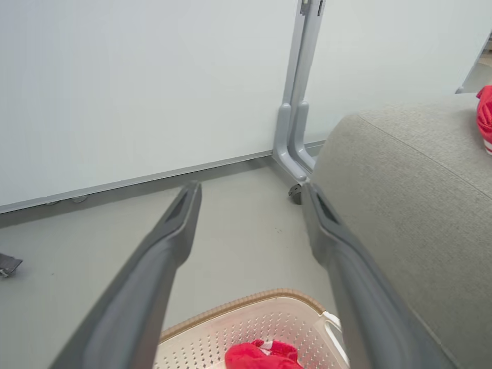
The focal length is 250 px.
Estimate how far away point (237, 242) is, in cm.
61.5
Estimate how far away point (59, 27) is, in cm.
41.9
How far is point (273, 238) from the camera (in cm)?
63.3
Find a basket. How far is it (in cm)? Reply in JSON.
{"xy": [279, 315], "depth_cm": 38.9}
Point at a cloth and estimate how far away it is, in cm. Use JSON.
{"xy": [256, 355], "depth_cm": 36.9}
